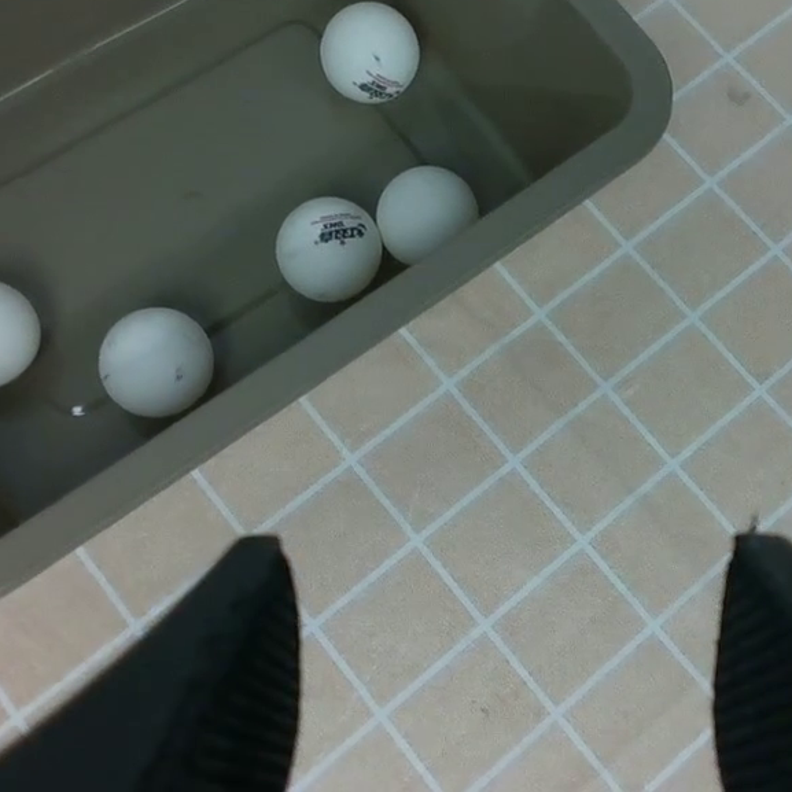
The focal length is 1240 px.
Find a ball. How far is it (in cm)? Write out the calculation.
Pixel: (367, 39)
Opposite edges: (369, 2), (369, 102)
Size in pixels = 102 - 2 = 100 px
Actual size ≈ 3.9 cm
Depth = focal length * actual size / size in pixels = 1240 * 3.9 / 100 = 48.4 cm
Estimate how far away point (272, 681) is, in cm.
10.3
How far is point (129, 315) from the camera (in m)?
0.45
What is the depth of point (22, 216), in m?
0.49
